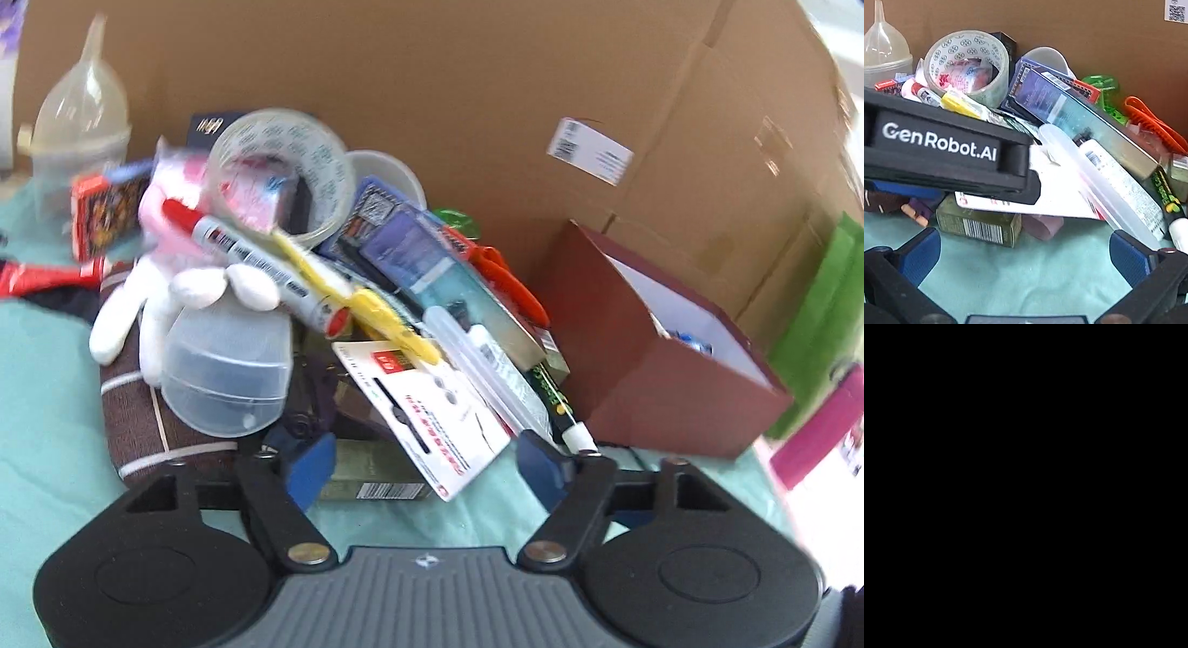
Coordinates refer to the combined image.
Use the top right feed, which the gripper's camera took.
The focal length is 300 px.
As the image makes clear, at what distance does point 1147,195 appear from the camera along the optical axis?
23.5 centimetres

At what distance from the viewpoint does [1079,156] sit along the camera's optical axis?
9.19 inches

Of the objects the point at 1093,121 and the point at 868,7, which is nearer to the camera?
the point at 1093,121

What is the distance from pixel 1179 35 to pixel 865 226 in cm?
35.4

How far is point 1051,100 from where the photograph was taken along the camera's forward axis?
27.5cm

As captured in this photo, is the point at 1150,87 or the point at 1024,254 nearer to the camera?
the point at 1024,254

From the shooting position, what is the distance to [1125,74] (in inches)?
12.92

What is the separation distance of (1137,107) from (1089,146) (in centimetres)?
12.3

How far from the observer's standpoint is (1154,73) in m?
0.313

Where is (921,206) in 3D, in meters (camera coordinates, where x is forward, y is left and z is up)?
(0.213, 0.077, -0.032)

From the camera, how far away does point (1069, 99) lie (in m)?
0.267

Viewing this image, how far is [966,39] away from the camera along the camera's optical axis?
1.021 ft

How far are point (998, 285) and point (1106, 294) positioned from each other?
0.066 metres

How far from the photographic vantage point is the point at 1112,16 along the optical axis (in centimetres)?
30.2

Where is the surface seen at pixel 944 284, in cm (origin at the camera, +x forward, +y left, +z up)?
(17.1, 5.0, -7.5)

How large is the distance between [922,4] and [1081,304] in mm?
443

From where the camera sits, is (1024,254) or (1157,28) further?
(1157,28)
